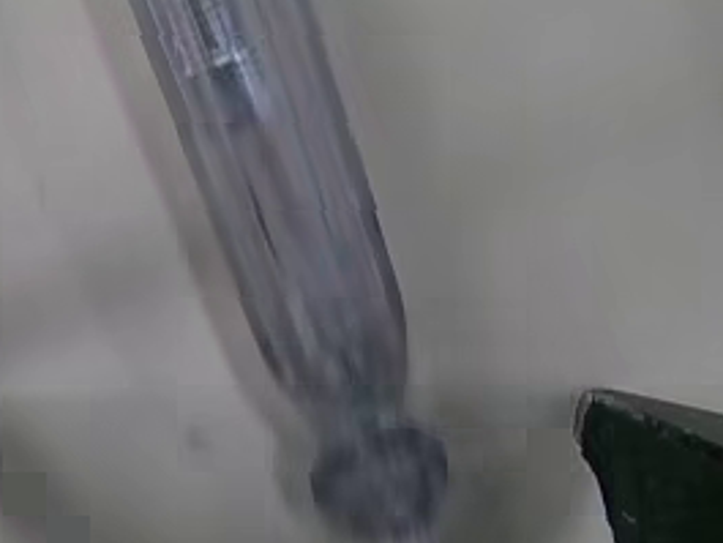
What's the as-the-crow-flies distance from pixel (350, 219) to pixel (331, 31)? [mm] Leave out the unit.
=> 16
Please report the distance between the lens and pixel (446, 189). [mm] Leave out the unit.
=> 100
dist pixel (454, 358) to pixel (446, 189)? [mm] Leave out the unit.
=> 16
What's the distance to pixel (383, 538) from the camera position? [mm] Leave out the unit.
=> 106
